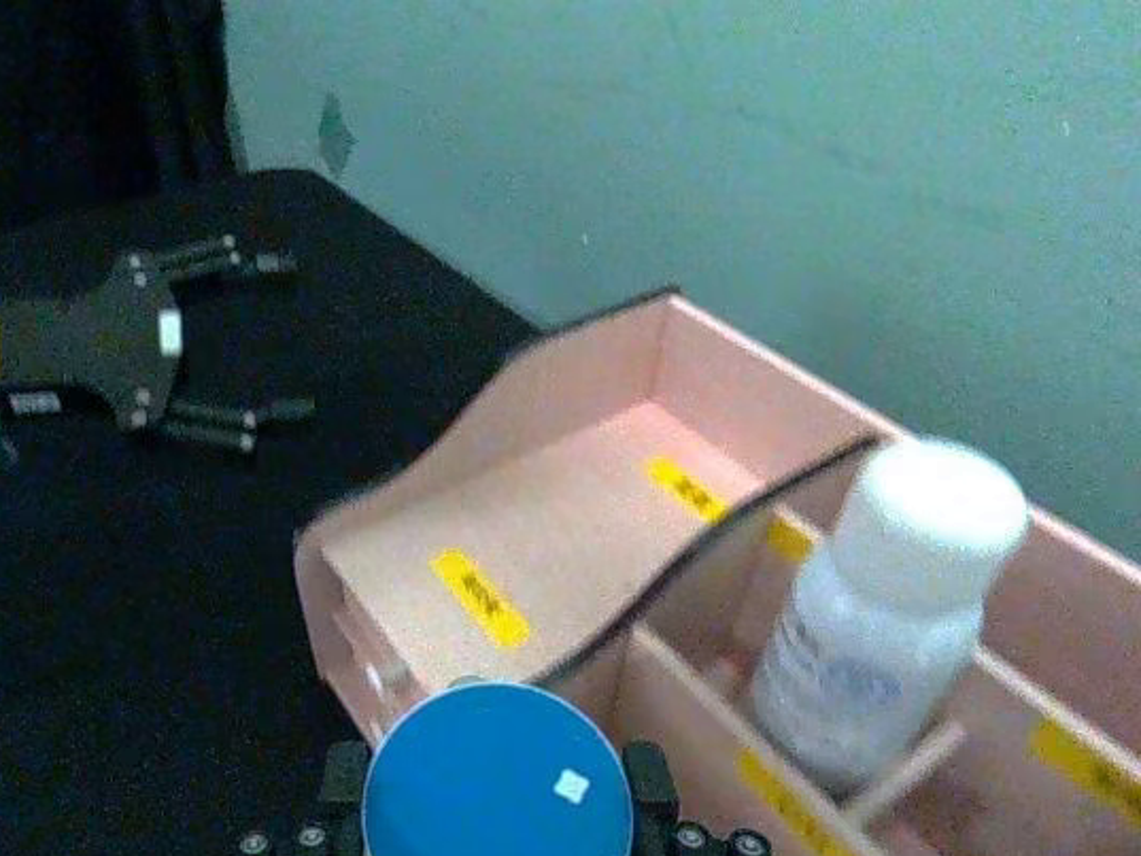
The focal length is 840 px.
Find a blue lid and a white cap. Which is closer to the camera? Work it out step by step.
Blue lid: pixel (496, 806), depth ~ 14.9 cm
White cap: pixel (931, 525), depth ~ 17.8 cm
Compare the depths: 14.9 < 17.8
Closer to the camera: blue lid
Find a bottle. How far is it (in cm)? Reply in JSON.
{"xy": [874, 638], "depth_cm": 19.7}
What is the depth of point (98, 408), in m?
0.34
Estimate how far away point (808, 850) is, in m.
0.23
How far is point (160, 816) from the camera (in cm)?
33.2
